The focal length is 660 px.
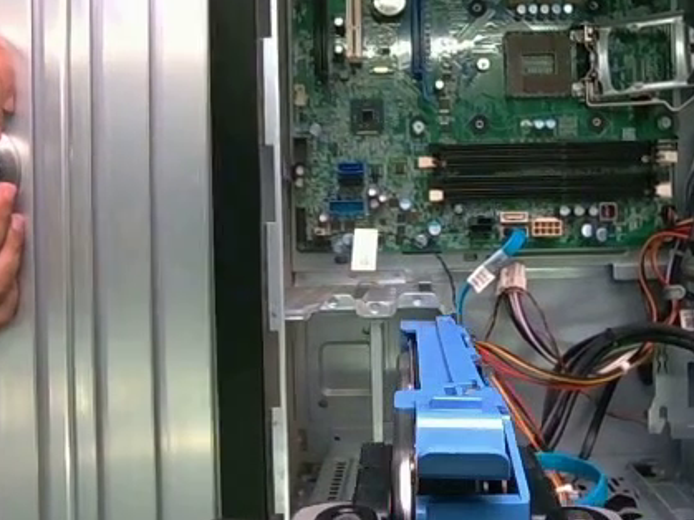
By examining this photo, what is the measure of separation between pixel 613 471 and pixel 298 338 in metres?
0.23

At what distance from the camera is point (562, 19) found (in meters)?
0.40

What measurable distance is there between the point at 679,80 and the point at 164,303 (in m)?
0.36

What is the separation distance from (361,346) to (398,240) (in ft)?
0.25

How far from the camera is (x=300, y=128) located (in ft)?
1.37

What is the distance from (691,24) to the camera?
377 mm

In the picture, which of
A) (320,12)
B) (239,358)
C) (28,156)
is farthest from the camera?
(28,156)

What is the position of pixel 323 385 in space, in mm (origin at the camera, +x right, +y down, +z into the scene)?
(-14, 82, 442)

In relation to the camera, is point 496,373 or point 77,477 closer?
point 496,373

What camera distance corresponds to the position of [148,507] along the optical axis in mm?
465

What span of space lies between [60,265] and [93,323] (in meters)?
0.04

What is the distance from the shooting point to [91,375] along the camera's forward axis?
0.46 m

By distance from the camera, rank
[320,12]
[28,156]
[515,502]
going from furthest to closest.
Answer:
1. [28,156]
2. [320,12]
3. [515,502]

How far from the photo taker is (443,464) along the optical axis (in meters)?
0.12

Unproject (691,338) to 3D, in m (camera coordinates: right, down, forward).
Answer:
(0.183, 0.042, 0.335)

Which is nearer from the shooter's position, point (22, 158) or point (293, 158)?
point (293, 158)

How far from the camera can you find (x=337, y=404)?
1.449 feet

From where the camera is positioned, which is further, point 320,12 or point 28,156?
point 28,156

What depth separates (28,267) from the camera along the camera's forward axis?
1.517 ft

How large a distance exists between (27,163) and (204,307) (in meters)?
0.15

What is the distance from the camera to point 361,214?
417 mm

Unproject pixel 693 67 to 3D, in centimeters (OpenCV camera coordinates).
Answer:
(20.8, -11.6, 36.8)

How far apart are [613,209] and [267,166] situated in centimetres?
23.7
